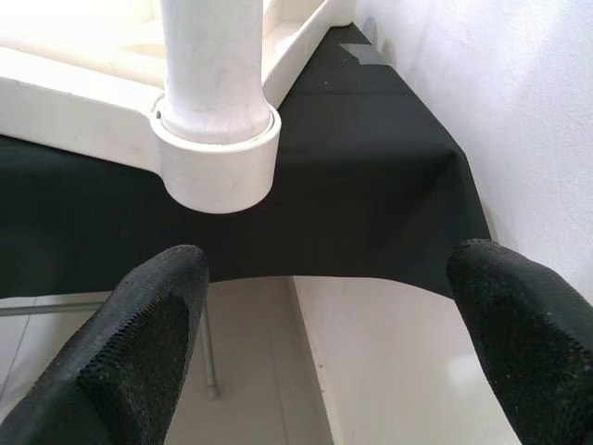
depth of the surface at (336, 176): 272 millimetres.
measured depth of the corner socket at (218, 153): 178 millimetres.
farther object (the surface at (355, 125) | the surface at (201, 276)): The surface at (355, 125).
